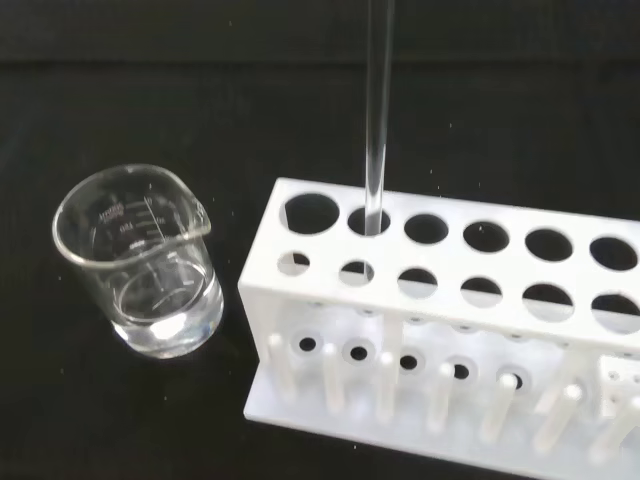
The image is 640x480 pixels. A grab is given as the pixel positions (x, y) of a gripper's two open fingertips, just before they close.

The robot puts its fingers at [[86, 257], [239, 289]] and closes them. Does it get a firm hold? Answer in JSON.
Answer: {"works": false, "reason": "finger_hits_object"}

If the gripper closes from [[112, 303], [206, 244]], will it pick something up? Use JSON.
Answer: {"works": false, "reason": "too_narrow"}

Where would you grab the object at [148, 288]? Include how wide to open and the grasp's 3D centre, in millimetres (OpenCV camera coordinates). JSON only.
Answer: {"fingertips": [[57, 286], [219, 213]], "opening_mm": 90, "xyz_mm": [-96, 4, 326]}

